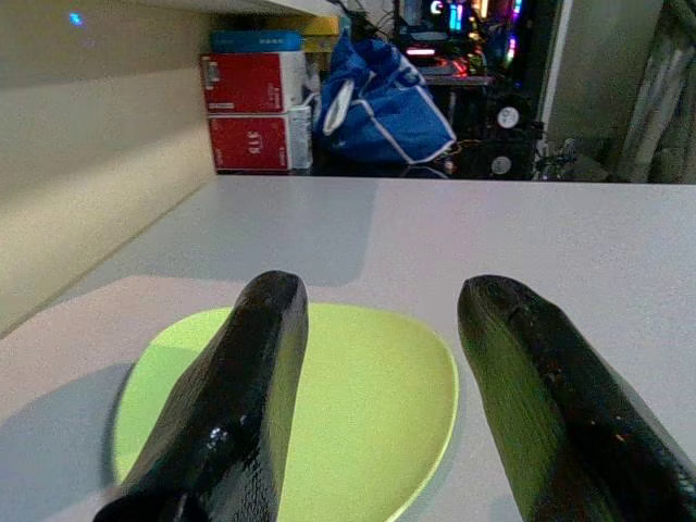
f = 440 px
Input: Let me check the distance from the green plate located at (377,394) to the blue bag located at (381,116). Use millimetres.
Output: 662 mm
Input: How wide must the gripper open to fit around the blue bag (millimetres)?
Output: 239 mm
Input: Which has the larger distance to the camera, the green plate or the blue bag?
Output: the blue bag
